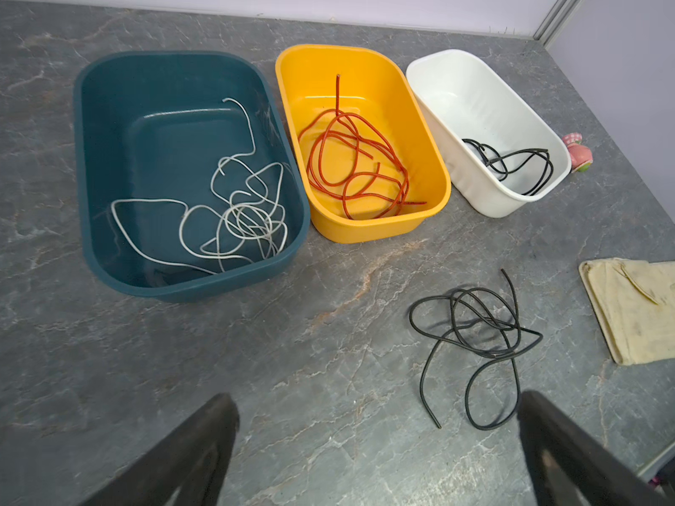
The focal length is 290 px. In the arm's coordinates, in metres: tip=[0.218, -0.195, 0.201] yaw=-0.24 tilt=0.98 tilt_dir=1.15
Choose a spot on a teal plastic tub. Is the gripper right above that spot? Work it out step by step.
Teal plastic tub: at (156, 125)
Where the gripper would land: (311, 413)
Error right in the image: about -0.200 m
Error up in the image: about 0.270 m
Image right, in the arm's axes = (cos(yaw), sin(yaw)) = (cos(-0.24), sin(-0.24)) = (0.971, -0.238)
Image up, in the arm's axes = (-sin(yaw), cos(yaw)) = (0.238, 0.971)
Move = error right * image right + error up * image up = -0.200 * (0.971, -0.238) + 0.270 * (0.238, 0.971) = (-0.130, 0.310) m
New position = tip + move = (0.218, -0.195) + (-0.130, 0.310) = (0.088, 0.115) m
Distance to move = sqrt((-0.130)^2 + 0.310^2) = 0.336 m
Lined up (within 0.02 m)? 0.336 >= 0.02, so no
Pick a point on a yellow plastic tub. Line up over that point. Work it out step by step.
Yellow plastic tub: at (375, 90)
Where the gripper would land: (311, 413)
Error right in the image: about 0.052 m
Error up in the image: about 0.383 m
Image right, in the arm's axes = (cos(yaw), sin(yaw)) = (cos(-0.24), sin(-0.24)) = (0.971, -0.238)
Image up, in the arm's axes = (-sin(yaw), cos(yaw)) = (0.238, 0.971)
Move = error right * image right + error up * image up = 0.052 * (0.971, -0.238) + 0.383 * (0.238, 0.971) = (0.142, 0.360) m
New position = tip + move = (0.218, -0.195) + (0.142, 0.360) = (0.360, 0.165) m
Distance to move = sqrt(0.142^2 + 0.360^2) = 0.387 m
Lined up before moving (within 0.02 m)? 0.387 >= 0.02, so no
